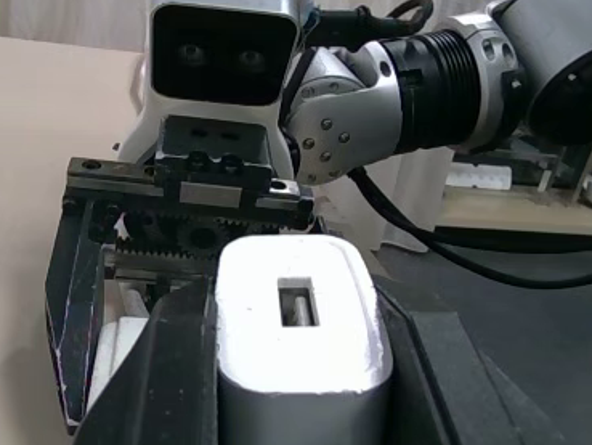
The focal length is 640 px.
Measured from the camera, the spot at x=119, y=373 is 7 centimeters away.
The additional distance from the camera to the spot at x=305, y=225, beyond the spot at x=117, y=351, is 7 centimeters.
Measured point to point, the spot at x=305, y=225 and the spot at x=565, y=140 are 16 centimeters apart.
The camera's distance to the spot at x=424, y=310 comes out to 8 centimeters.
